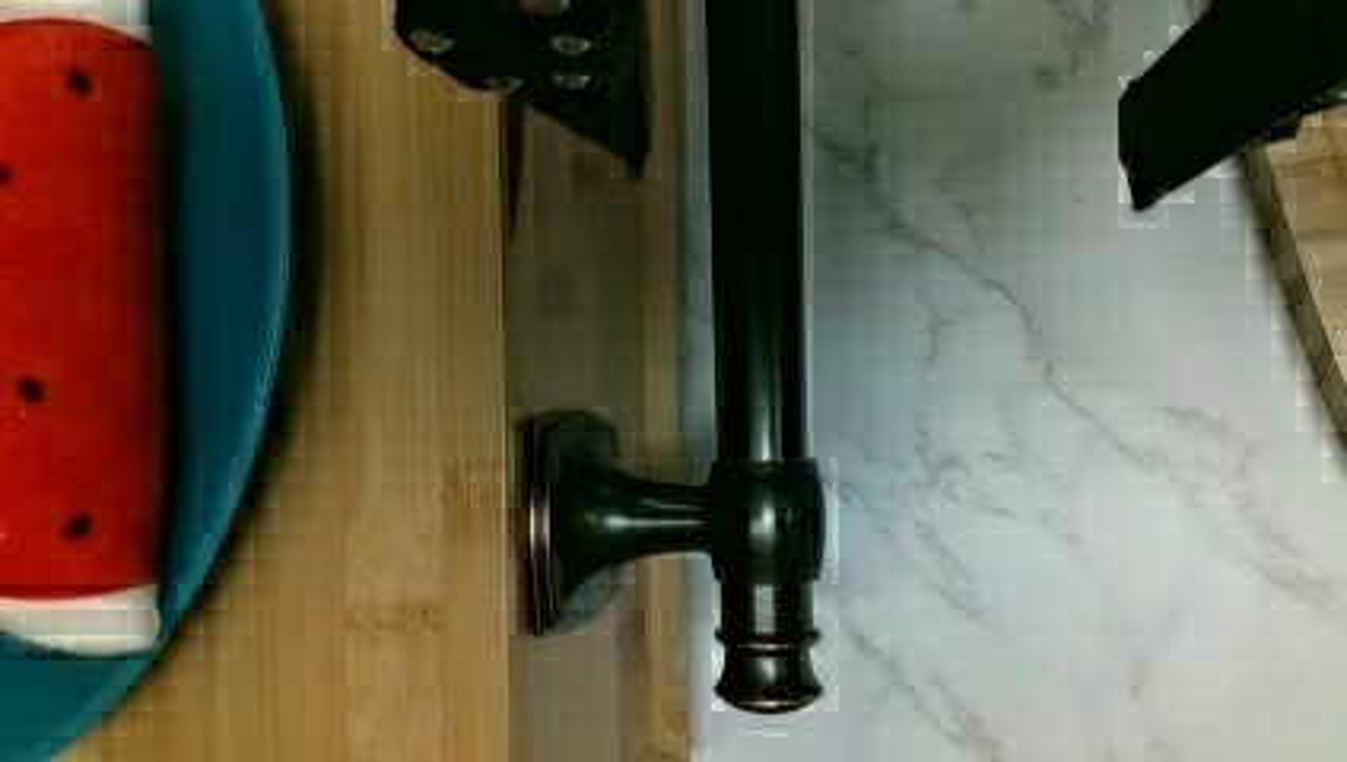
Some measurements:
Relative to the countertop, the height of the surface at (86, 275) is 17 cm.
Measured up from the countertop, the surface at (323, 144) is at 13 cm.
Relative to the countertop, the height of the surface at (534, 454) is 11 cm.
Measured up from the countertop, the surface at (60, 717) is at 16 cm.
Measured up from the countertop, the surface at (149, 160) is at 16 cm.
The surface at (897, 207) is 0 cm above the countertop.
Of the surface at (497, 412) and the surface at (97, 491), the surface at (497, 412) is lower.
